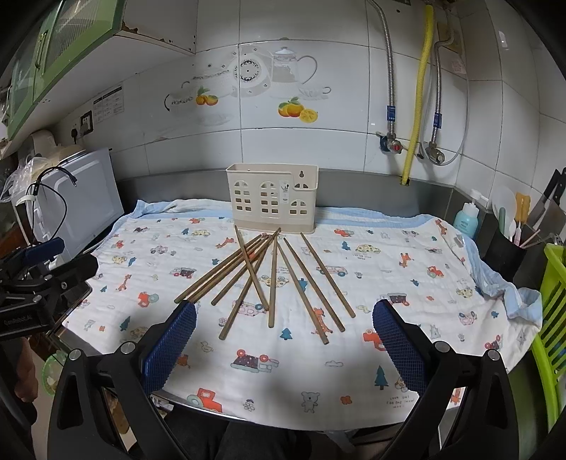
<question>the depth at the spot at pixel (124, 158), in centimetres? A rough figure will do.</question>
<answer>Approx. 57 centimetres.</answer>
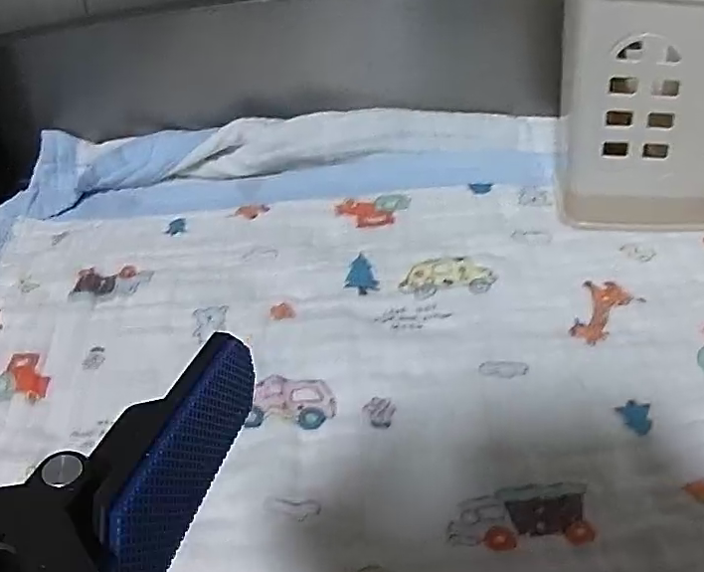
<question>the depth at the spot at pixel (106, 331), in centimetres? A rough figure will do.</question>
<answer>Approx. 32 centimetres.</answer>
